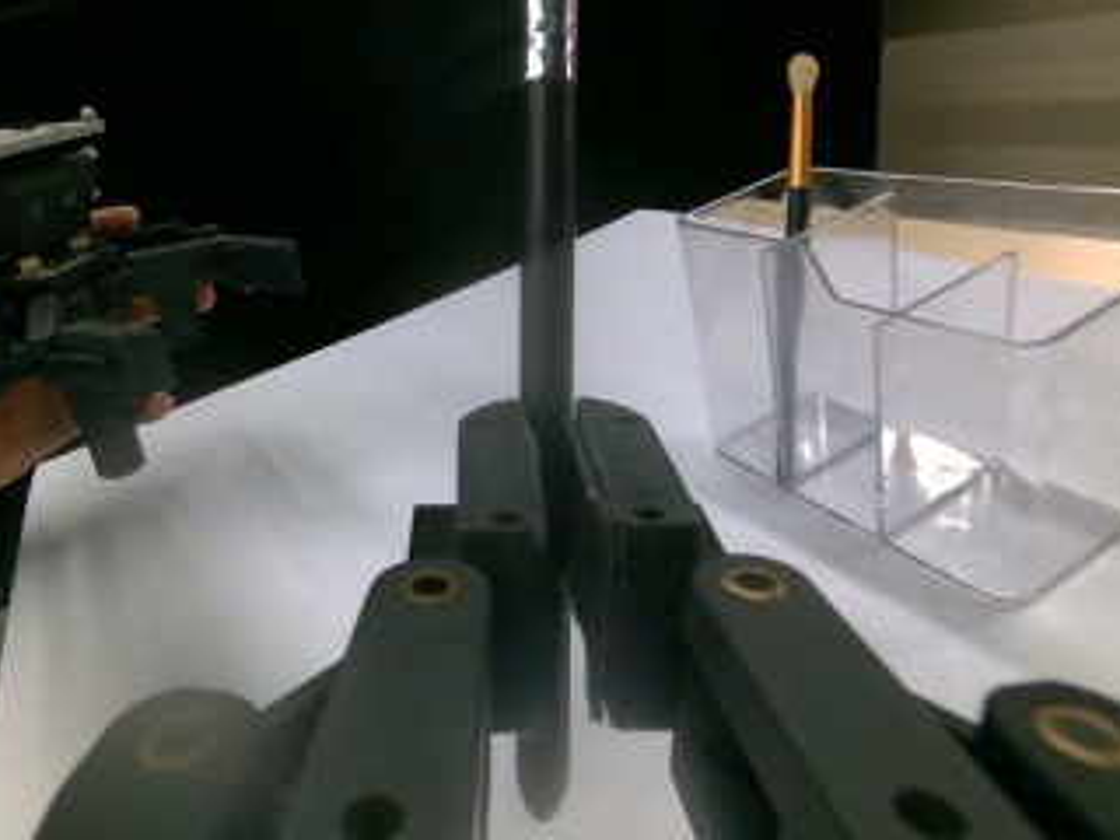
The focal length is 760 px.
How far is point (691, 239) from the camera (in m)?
0.267
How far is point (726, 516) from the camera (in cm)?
28.1
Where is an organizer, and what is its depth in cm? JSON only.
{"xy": [932, 337], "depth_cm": 19.6}
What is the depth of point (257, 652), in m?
0.287
